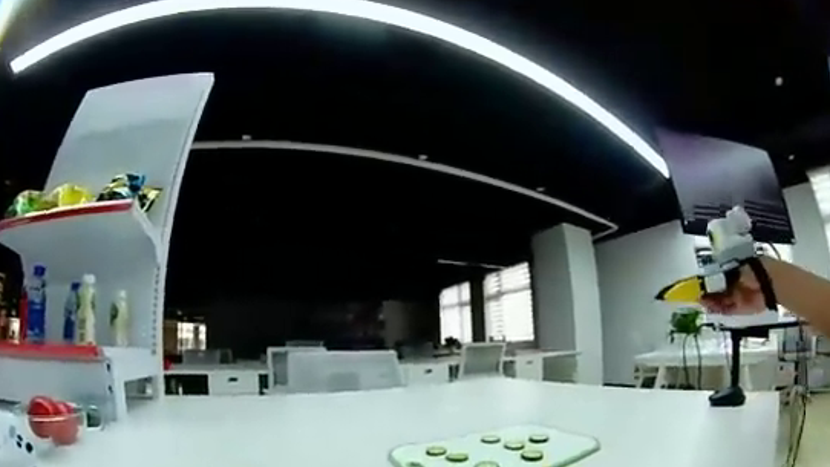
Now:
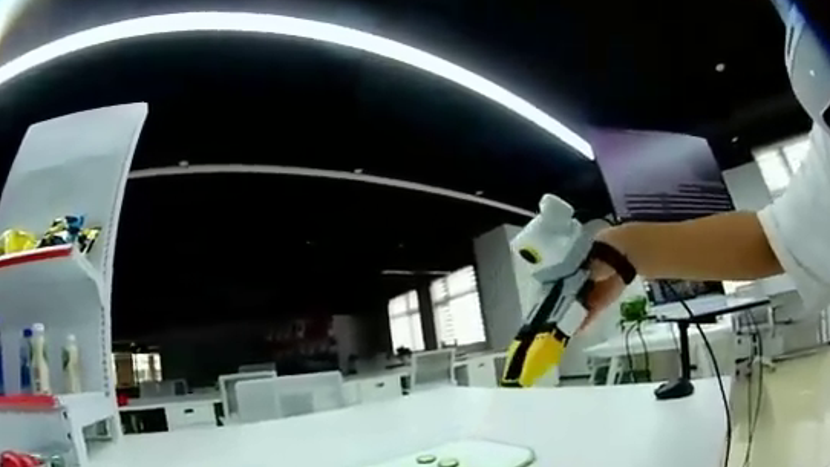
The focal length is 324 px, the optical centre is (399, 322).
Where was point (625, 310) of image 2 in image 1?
[677, 320]
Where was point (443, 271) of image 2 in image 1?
[498, 266]
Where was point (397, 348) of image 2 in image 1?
[445, 338]
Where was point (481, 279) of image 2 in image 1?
[535, 277]
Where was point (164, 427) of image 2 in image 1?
[206, 393]
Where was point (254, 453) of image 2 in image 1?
[303, 424]
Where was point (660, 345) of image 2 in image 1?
[709, 359]
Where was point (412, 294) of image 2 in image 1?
[465, 286]
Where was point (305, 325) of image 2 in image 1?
[356, 308]
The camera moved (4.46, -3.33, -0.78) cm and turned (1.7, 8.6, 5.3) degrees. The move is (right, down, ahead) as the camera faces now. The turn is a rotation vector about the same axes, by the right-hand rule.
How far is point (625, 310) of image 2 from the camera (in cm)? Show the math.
In image 1: (677, 320)
Lens distortion: too large to triangulate
Depth ≈ 233.8 cm
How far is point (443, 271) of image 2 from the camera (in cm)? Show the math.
In image 1: (498, 266)
Lens distortion: small
With the camera's turn undone = (498, 266) rotated by (-1.7, -8.6, -5.3) degrees = (442, 271)
Disparity in x = 442 - 443 = -1 px, too small to triangulate
Depth ≈ 560.1 cm
